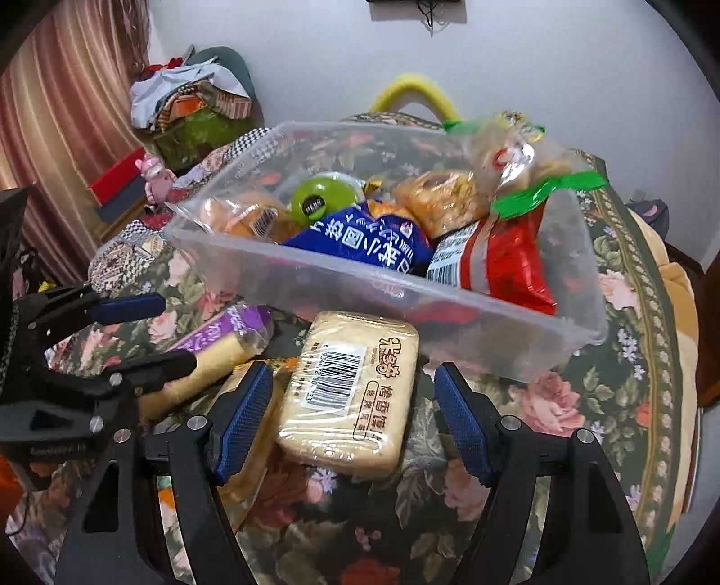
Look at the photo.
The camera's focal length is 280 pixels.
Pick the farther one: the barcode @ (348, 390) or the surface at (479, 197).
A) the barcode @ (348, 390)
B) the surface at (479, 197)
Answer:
B
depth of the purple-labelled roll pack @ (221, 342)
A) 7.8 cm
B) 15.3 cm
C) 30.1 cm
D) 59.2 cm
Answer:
B
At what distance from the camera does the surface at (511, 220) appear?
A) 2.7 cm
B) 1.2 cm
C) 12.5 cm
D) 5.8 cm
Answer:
C
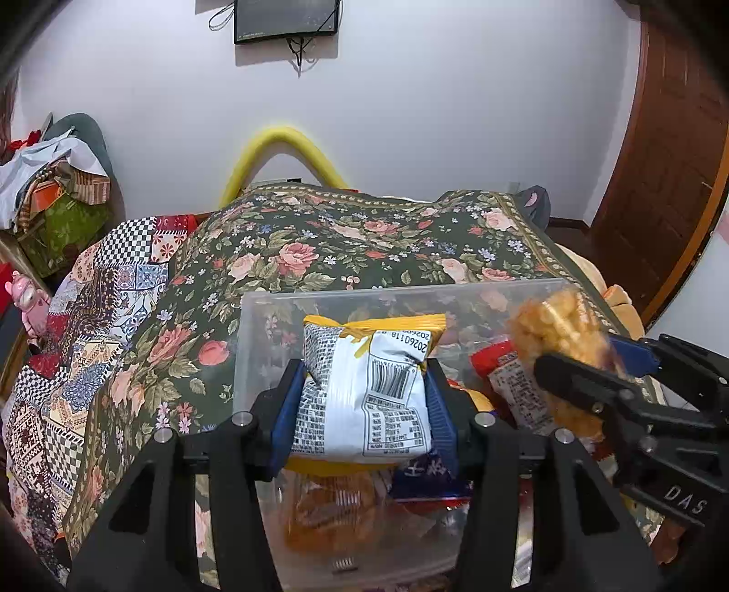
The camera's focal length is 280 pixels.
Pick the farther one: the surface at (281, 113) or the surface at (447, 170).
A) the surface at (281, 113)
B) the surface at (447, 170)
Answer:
B
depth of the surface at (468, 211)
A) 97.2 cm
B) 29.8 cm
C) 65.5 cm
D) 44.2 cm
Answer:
D
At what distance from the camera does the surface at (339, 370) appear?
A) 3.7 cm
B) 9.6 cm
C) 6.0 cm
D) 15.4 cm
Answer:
B
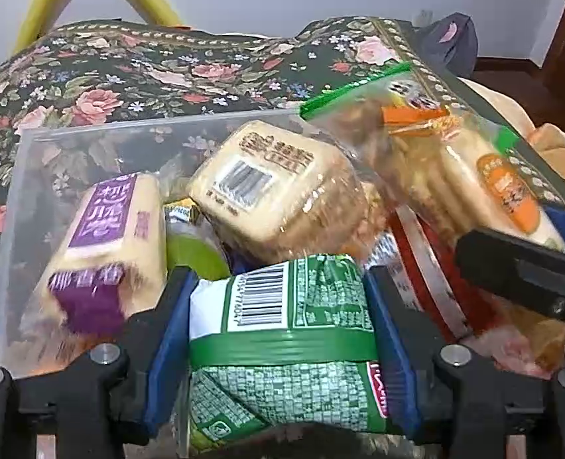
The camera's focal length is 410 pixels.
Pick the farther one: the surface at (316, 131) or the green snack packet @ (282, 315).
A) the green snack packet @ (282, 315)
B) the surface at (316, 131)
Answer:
B
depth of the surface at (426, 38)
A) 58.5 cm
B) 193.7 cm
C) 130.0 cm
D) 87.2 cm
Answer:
C
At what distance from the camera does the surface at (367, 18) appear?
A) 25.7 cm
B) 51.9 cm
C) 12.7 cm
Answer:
B
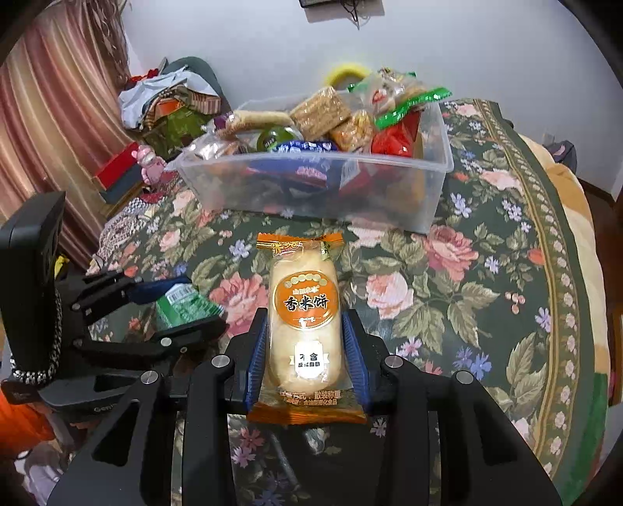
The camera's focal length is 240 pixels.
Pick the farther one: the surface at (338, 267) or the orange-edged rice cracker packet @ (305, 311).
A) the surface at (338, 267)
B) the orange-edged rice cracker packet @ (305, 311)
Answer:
A
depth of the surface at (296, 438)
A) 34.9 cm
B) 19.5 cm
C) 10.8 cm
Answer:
C
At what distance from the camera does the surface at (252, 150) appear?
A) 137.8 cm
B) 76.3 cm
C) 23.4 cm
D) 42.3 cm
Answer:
C
